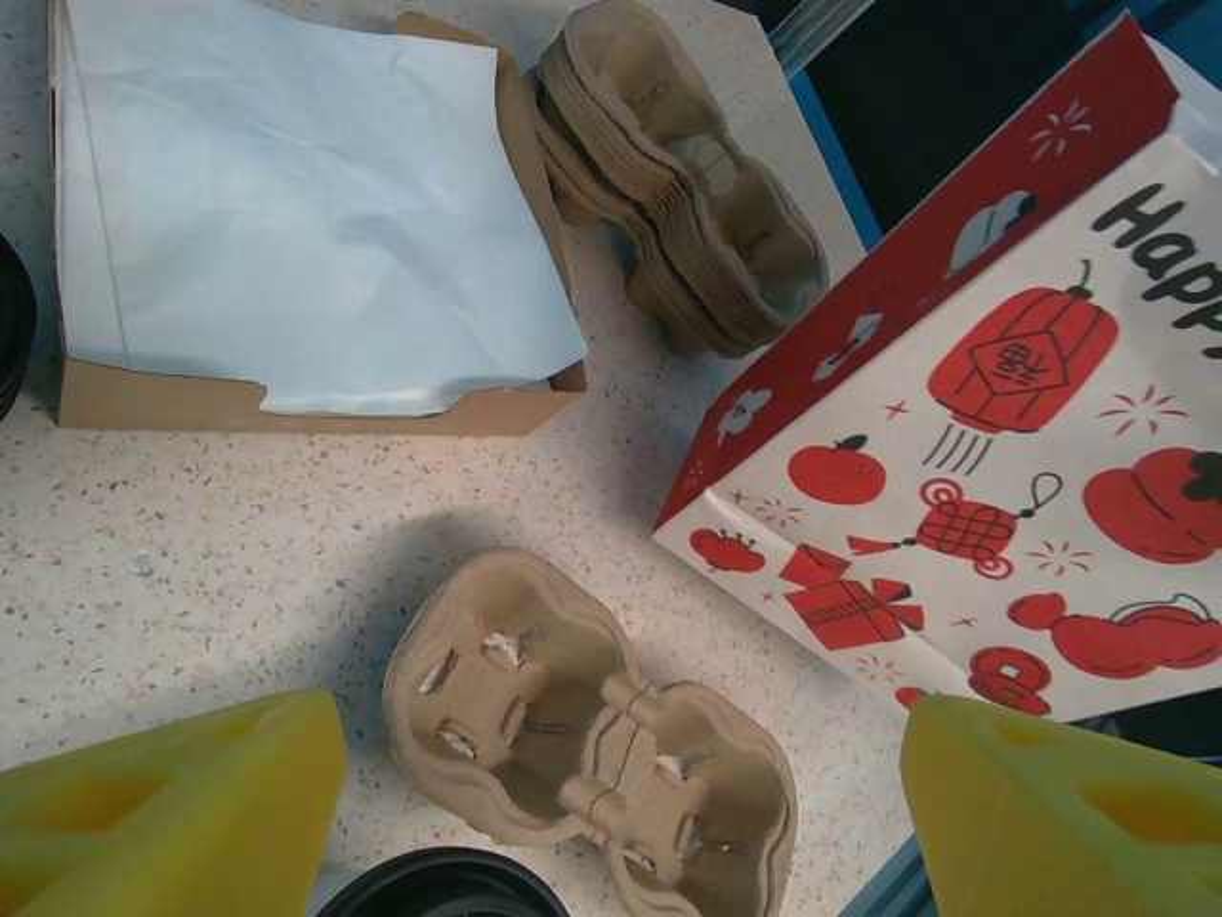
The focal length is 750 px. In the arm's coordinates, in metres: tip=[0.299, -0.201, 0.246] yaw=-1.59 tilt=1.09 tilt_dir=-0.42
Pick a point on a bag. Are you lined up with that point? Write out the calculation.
Bag: pixel (957, 486)
Going straight down, the gripper lands at: (222, 798)
Gap right in the picture: about 0.200 m
Gap up in the picture: about 0.111 m
Picture right, in the arm's axes = (cos(yaw), sin(yaw)) = (cos(-1.59), sin(-1.59)) = (-0.019, -1.000)
Picture up, in the arm's axes = (-sin(yaw), cos(yaw)) = (1.000, -0.019)
Move = gap right * picture right + gap up * picture up = 0.200 * (-0.019, -1.000) + 0.111 * (1.000, -0.019) = (0.107, -0.202) m
Target = tip + move = (0.299, -0.201) + (0.107, -0.202) = (0.406, -0.403) m
Distance to move = sqrt(0.107^2 + (-0.202)^2) = 0.229 m
Lined up (within 0.02 m)? 0.229 >= 0.02, so no
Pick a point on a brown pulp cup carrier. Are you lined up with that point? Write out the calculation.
Brown pulp cup carrier: pixel (527, 725)
Going straight down, the gripper lands at: (222, 798)
Gap right in the picture: about 0.120 m
Gap up in the picture: about 0.035 m
Picture right, in the arm's axes = (cos(yaw), sin(yaw)) = (cos(-1.59), sin(-1.59)) = (-0.019, -1.000)
Picture up, in the arm's axes = (-sin(yaw), cos(yaw)) = (1.000, -0.019)
Move = gap right * picture right + gap up * picture up = 0.120 * (-0.019, -1.000) + 0.035 * (1.000, -0.019) = (0.033, -0.121) m
Target = tip + move = (0.299, -0.201) + (0.033, -0.121) = (0.332, -0.322) m
Distance to move = sqrt(0.033^2 + (-0.121)^2) = 0.125 m
Lined up (within 0.02 m)? 0.125 >= 0.02, so no
